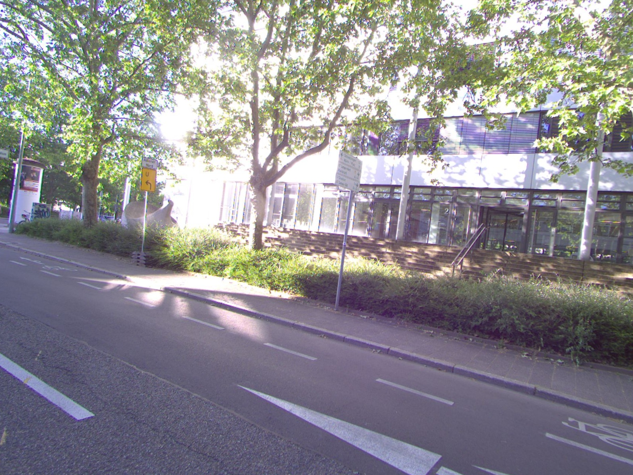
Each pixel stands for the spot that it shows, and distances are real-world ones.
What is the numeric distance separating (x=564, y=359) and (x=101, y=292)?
30.2 ft

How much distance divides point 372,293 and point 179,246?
695 cm

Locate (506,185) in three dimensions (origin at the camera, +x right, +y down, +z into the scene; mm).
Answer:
(9579, -2536, 19253)

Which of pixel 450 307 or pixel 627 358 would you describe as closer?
pixel 627 358

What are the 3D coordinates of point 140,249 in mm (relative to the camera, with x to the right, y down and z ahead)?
(-6217, 418, 14244)

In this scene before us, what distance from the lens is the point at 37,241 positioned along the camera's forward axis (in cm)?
1808

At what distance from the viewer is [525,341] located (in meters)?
7.11

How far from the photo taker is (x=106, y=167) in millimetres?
19640

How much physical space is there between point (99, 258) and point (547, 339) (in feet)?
46.7

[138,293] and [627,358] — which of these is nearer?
[627,358]

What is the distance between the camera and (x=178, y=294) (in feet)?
31.7

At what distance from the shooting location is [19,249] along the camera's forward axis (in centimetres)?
1503

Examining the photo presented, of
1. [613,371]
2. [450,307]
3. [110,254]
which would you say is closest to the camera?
[613,371]

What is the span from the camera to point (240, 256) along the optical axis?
38.9 feet

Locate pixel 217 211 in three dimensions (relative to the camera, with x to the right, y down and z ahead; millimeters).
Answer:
(-7757, -1985, 31435)

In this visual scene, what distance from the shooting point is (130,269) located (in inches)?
495

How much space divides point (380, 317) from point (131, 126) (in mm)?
18397

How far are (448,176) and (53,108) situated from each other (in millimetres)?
18894

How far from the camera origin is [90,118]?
15577 mm

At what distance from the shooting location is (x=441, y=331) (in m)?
7.89

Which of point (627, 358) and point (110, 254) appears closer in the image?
point (627, 358)

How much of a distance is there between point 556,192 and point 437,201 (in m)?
6.01

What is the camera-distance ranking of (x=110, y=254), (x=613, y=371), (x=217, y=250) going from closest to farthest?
1. (x=613, y=371)
2. (x=217, y=250)
3. (x=110, y=254)
